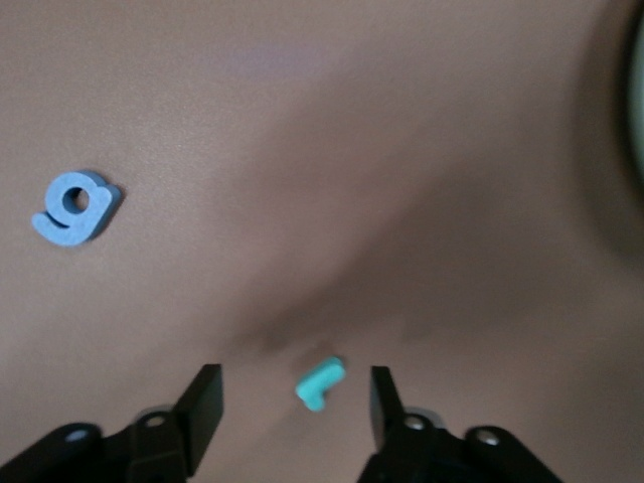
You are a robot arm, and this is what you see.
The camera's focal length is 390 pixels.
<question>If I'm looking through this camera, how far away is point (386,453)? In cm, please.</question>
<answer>It's roughly 9.5 centimeters from the lens.</answer>
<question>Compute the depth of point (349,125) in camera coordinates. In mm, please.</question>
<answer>Depth: 179 millimeters.</answer>
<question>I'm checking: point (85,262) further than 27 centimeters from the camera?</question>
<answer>no</answer>
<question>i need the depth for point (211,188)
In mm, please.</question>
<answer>Roughly 178 millimeters.</answer>
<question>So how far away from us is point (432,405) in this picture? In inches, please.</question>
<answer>I'd say 8.2 inches.</answer>
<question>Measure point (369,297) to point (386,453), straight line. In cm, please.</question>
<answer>Straight line: 10.4 centimeters.</answer>
